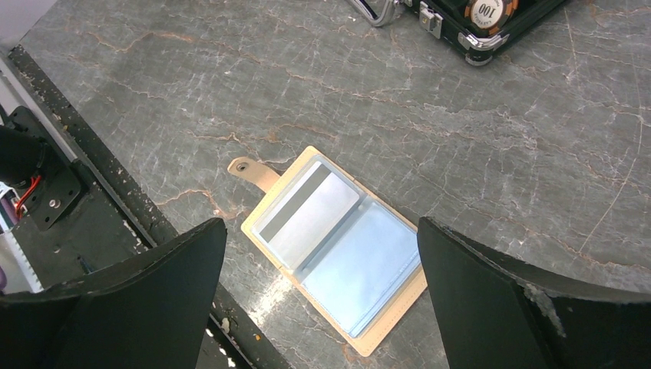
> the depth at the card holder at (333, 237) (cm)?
Approx. 27.9 cm.
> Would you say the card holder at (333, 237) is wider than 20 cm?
No.
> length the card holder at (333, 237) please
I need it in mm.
Approx. 168 mm.
